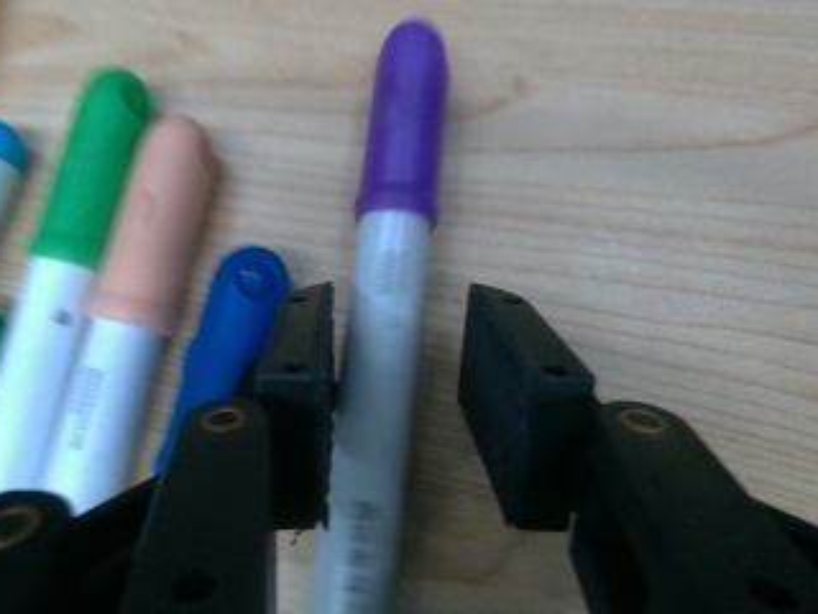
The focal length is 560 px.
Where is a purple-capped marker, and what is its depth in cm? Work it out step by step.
Location: (397, 167)
Opposite edges: (351, 315), (417, 322)
Span in pixels = sqrt((417 - 351)^2 + (322 - 315)^2) = 66 px
True span ≈ 1.3 cm
Depth = focal length * true span / span in pixels = 560 * 1.3 / 66 = 11.0 cm
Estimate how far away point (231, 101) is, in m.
0.14
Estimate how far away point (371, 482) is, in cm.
10.1
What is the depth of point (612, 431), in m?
0.07
